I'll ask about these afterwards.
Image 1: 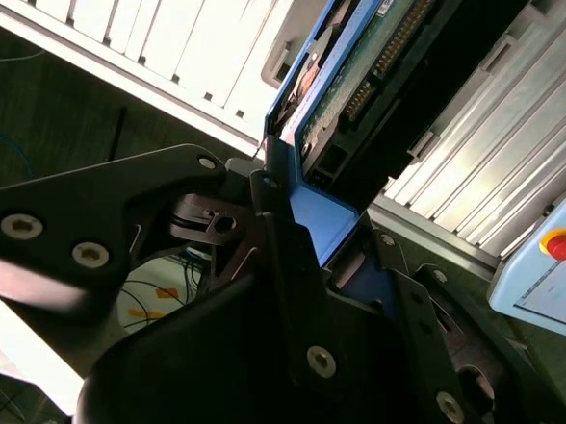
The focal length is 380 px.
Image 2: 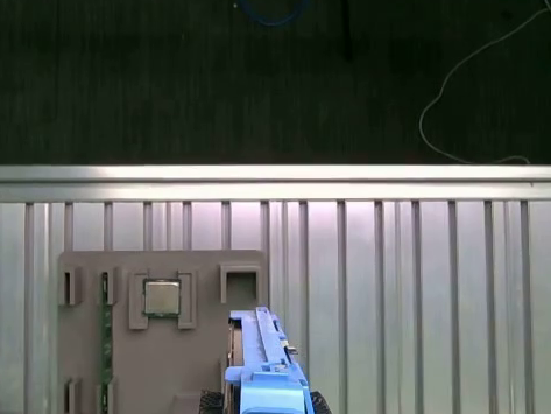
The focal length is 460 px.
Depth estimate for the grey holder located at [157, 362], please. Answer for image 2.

Approx. 44 cm

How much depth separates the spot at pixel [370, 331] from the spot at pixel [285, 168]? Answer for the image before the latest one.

Approx. 5 cm

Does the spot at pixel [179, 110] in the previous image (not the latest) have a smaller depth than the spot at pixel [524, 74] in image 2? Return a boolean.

True

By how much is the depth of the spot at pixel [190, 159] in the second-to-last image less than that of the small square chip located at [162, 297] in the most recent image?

33 cm

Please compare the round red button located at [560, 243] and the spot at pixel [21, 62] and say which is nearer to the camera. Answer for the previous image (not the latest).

The round red button located at [560, 243]

